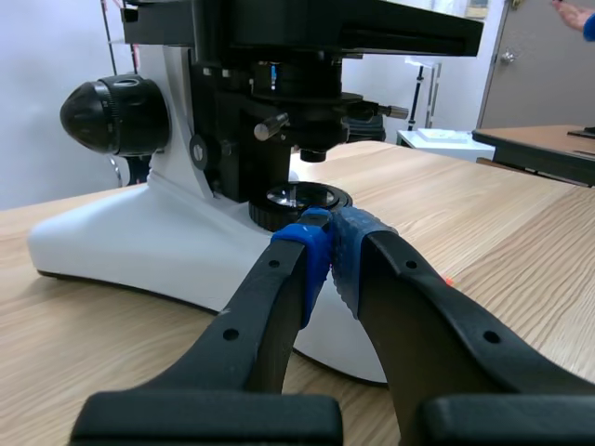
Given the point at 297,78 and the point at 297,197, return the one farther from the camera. The farther one is the point at 297,197.
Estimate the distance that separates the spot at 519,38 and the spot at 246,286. I get 339.9 centimeters.
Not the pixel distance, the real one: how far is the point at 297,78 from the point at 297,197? Somewhere around 7.2 centimeters.
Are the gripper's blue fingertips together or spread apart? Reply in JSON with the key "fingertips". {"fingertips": "together"}
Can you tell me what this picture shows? A gripper with blue-tipped fingers is reaching toward the base of a black and white microscope on a light wood-grain table, with a door and part of someone's hand in the background.
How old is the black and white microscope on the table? I can't tell the microscope's age from the photo.
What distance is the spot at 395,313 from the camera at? It's 9.1 centimeters away.
